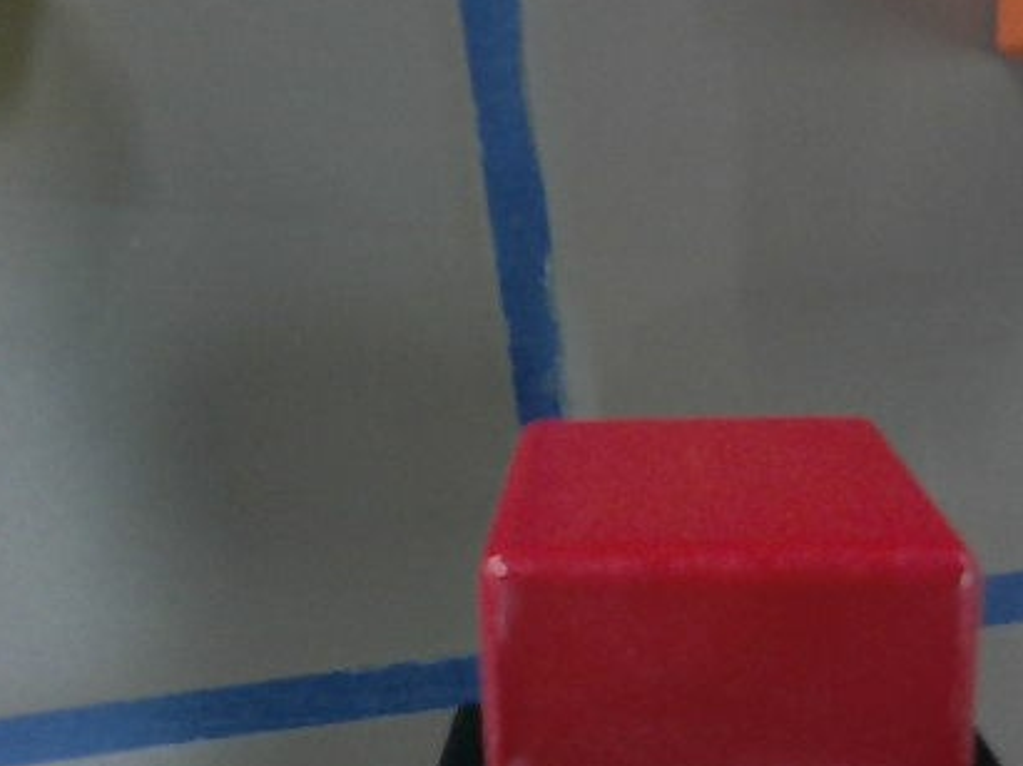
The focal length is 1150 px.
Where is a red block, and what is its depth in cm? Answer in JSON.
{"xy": [733, 605], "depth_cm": 11.6}
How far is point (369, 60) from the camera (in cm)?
19.1
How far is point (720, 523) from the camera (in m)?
0.125
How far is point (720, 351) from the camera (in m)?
0.200
